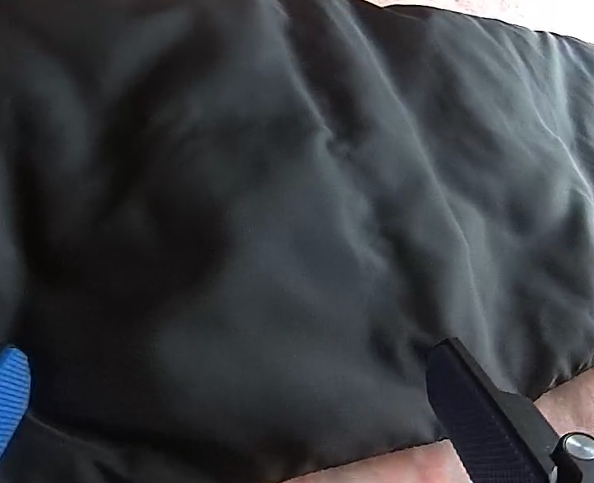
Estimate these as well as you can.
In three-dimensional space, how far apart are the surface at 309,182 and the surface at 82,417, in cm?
8.7 centimetres
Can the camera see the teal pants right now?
no
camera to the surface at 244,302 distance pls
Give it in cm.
12.2 centimetres
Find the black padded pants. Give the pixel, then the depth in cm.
195,184, 12.8 centimetres
